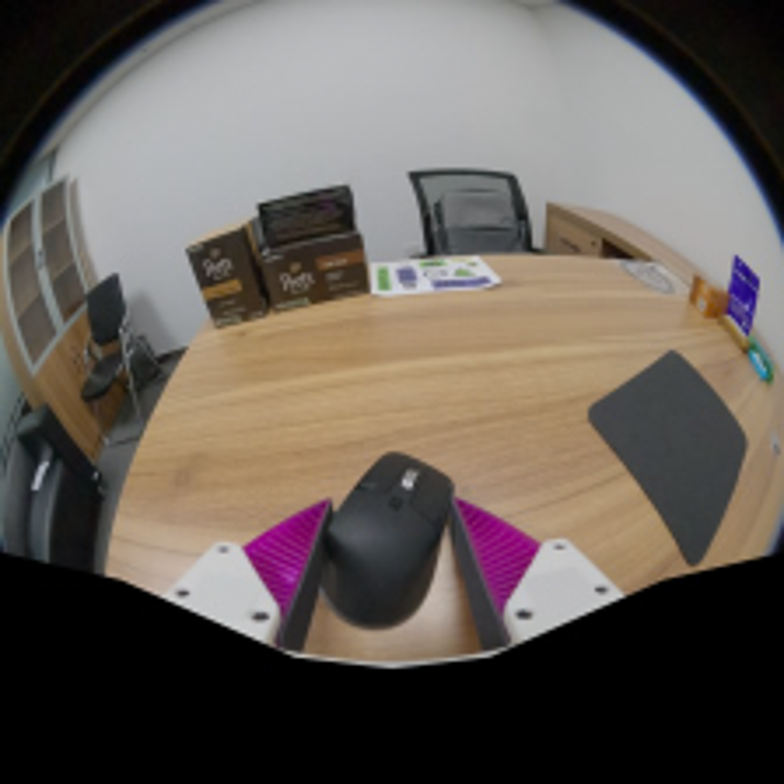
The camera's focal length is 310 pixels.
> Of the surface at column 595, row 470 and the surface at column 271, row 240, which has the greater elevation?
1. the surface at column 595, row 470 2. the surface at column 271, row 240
2
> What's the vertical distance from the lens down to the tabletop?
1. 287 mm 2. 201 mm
2
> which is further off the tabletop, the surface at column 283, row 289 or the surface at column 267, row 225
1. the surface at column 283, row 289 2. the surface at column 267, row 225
2
